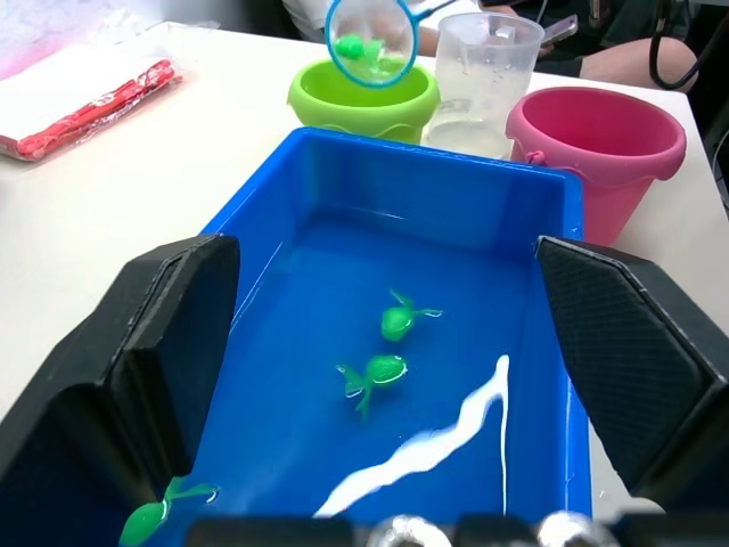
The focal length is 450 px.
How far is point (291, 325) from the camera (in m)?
0.27
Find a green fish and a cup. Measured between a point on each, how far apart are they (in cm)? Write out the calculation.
Green fish: pixel (385, 369), depth: about 23.5 cm
Cup: pixel (621, 143), depth: about 34.4 cm
Difference across the image: about 24.6 cm
Depth difference = 34.4 - 23.5 = 10.9 cm
Straight-line distance = sqrt(difference across the image^2 + depth difference^2) = sqrt(24.6^2 + 10.9^2) = 26.9 cm
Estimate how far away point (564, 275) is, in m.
0.09
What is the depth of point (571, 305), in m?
0.08
